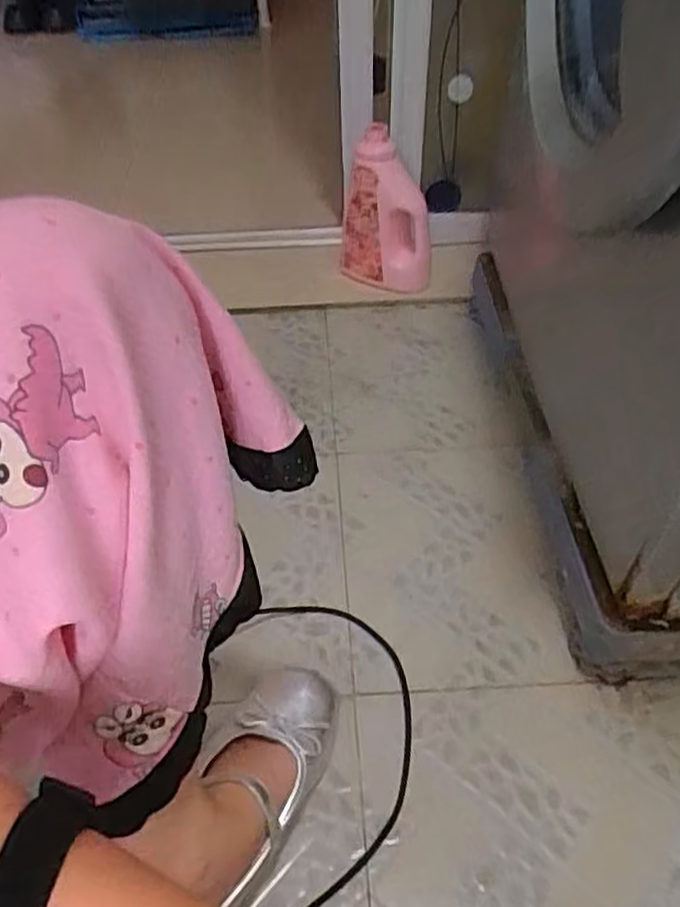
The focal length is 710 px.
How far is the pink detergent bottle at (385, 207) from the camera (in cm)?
99.2
